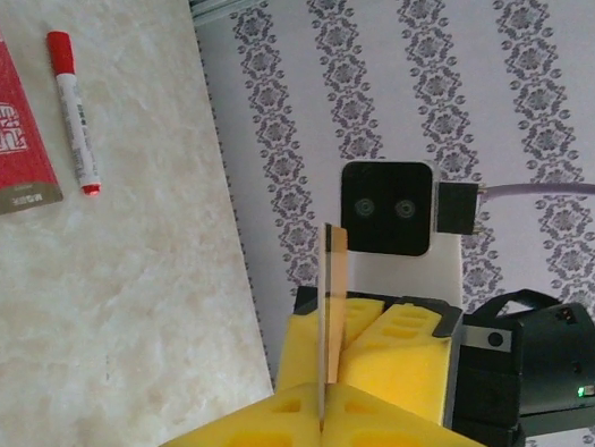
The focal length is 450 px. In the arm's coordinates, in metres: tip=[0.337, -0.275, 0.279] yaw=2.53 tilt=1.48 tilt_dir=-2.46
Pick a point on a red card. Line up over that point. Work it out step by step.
Red card: pixel (9, 171)
Where the gripper would land: left of the image
Gap right in the image ≈ 0.014 m
Gap up in the image ≈ 0.221 m
Image right, in the arm's axes = (cos(yaw), sin(yaw)) = (cos(2.53), sin(2.53)) = (-0.819, 0.574)
Image up, in the arm's axes = (-sin(yaw), cos(yaw)) = (-0.574, -0.819)
Move = gap right · image right + gap up · image up = 0.014 · (-0.819, 0.574) + 0.221 · (-0.574, -0.819) = (-0.138, -0.173) m
Target = tip + move = (0.337, -0.275) + (-0.138, -0.173) = (0.199, -0.448) m
Length of the move = √((-0.138)² + (-0.173)²) = 0.221 m
Lined up to begin with (within 0.02 m)? 0.221 ≥ 0.02, so no
